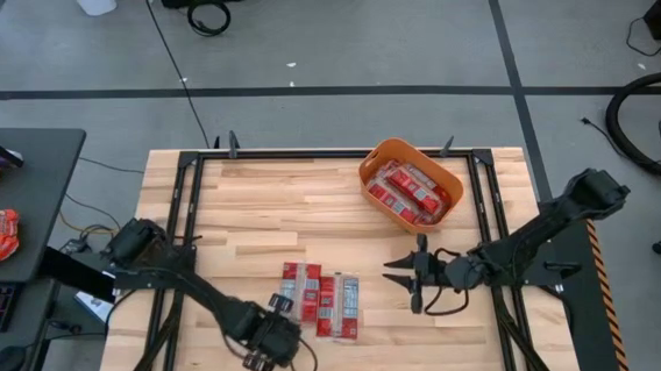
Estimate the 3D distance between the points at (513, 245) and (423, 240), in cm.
19.2
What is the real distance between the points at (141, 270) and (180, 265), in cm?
7.1
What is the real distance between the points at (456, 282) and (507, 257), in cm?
13.4
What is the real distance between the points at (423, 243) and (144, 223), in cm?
58.7
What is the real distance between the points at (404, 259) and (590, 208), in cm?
38.9
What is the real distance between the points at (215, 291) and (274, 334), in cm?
15.5
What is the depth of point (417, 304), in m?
0.81
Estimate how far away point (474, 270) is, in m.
0.74
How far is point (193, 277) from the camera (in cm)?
66.4
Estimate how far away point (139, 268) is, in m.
0.64
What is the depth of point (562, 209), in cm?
70.3
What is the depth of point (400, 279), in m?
0.86
